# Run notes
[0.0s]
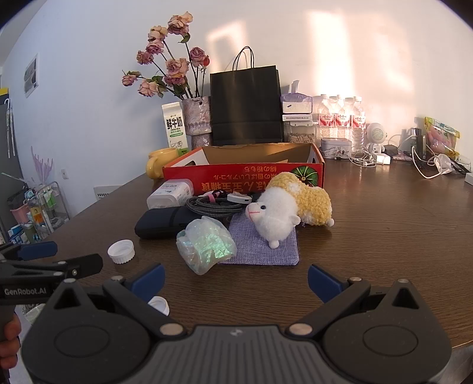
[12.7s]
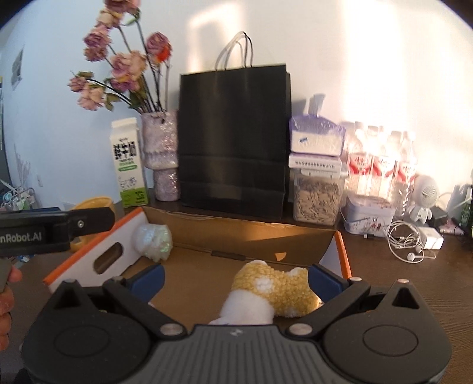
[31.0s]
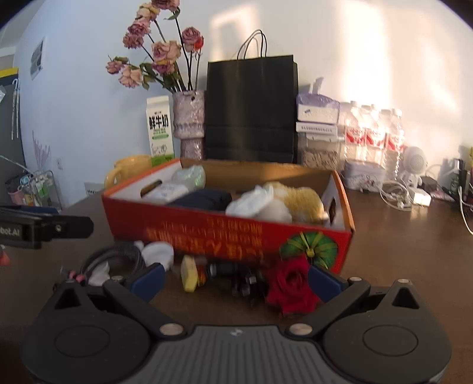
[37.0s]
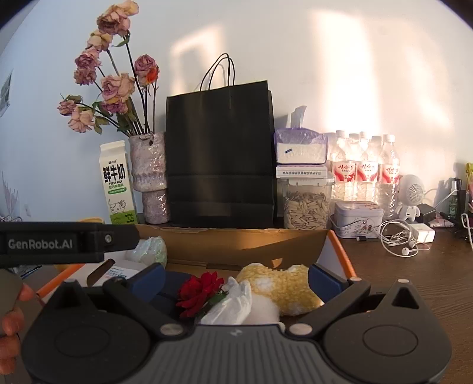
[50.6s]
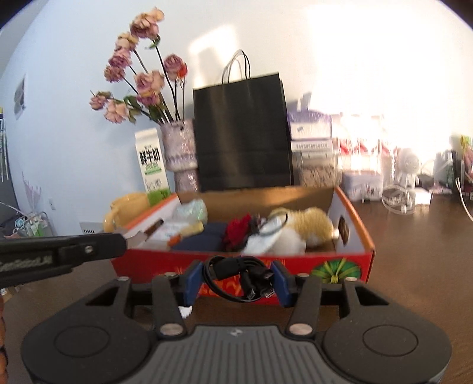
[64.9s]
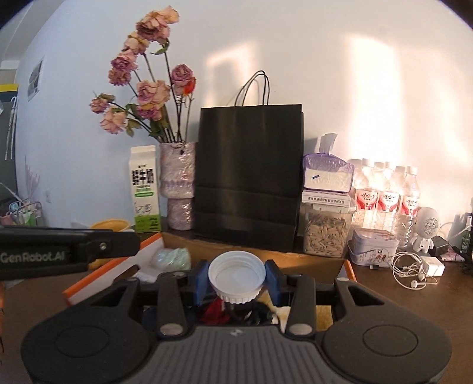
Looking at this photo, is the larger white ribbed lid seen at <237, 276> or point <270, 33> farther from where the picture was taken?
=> Point <270, 33>.
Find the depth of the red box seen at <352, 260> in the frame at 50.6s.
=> 17.9 cm.
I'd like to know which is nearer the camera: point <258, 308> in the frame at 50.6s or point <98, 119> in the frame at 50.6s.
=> Point <258, 308> in the frame at 50.6s.
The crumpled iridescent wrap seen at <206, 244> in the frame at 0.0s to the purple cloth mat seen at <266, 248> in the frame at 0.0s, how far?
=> 8.5 cm.
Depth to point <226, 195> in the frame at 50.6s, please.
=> 42.6 cm.
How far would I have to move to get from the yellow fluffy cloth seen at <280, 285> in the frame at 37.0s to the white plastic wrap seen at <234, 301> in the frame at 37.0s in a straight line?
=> 6.5 cm.
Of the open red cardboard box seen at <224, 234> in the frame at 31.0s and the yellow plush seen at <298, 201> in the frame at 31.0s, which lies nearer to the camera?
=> The open red cardboard box.
